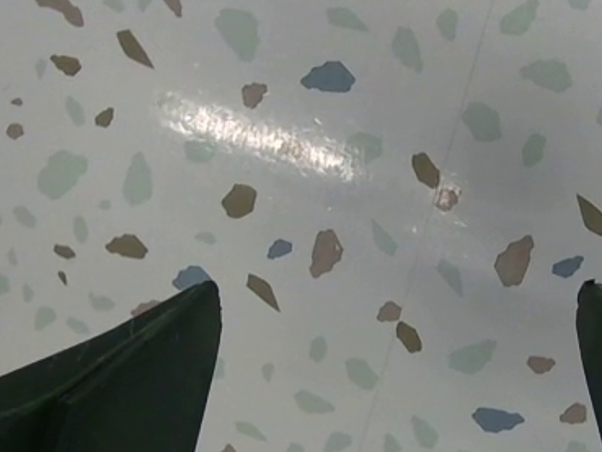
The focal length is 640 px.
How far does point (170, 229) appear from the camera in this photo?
27.2 cm

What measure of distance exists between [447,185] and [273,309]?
8.9 centimetres

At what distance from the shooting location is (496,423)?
0.806 feet

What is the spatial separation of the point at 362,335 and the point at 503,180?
0.084 metres

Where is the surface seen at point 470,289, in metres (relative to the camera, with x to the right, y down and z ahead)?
(0.063, 0.024, 0.234)

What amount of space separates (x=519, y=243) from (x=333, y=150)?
76mm

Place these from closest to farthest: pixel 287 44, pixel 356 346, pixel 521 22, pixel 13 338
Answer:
pixel 521 22 < pixel 287 44 < pixel 356 346 < pixel 13 338

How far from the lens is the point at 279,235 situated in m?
0.256

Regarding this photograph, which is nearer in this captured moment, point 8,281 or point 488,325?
point 488,325

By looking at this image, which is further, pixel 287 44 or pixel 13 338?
pixel 13 338

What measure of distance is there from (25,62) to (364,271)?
0.159 m

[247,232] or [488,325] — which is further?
[247,232]

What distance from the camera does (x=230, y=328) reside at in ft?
0.907

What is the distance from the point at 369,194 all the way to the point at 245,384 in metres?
0.103

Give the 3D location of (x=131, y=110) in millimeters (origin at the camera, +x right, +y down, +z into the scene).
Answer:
(-65, -45, 263)

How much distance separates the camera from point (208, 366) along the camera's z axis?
0.467ft

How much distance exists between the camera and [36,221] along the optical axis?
29.5cm

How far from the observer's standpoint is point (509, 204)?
0.220 metres

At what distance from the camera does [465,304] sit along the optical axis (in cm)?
23.6

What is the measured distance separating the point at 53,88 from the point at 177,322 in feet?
0.594

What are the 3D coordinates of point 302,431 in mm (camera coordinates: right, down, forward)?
(1, 88, 279)

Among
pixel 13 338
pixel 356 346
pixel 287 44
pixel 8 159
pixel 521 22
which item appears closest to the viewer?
pixel 521 22

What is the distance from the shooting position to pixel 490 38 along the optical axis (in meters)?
0.207
